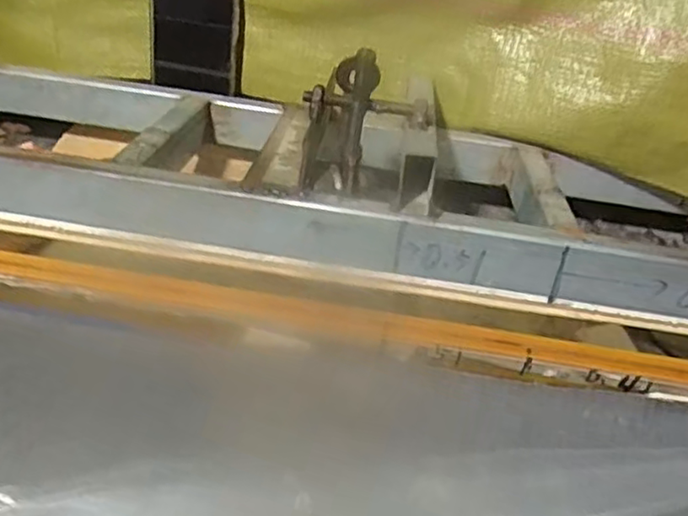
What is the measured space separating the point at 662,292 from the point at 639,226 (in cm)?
23.2

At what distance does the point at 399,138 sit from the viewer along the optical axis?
563mm

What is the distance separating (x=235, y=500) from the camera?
0.383 metres

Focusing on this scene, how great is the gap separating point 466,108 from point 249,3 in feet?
0.703

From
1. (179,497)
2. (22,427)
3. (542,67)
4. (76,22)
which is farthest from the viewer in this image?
(76,22)

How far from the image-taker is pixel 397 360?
45.9 centimetres

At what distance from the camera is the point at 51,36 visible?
603mm

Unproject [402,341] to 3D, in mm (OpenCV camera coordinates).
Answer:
(42, 59, 465)

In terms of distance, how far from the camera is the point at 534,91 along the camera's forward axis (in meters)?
0.530

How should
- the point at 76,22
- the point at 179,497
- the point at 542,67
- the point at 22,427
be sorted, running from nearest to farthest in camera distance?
the point at 179,497 → the point at 22,427 → the point at 542,67 → the point at 76,22

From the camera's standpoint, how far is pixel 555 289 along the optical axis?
408 millimetres

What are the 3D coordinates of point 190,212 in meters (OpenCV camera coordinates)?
(-0.096, -0.029, 0.409)

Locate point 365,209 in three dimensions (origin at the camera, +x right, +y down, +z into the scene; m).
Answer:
(0.013, -0.030, 0.402)

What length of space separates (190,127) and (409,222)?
0.225 metres

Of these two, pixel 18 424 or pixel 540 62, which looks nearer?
pixel 18 424

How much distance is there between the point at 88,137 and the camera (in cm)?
62.6

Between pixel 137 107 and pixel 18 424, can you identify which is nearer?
pixel 18 424

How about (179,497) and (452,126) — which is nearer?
(179,497)

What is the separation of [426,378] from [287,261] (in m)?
0.129

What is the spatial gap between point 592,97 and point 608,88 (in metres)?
0.013

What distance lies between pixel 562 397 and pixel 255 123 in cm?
33.6

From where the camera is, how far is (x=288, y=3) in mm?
572

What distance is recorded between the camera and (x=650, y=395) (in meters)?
0.464
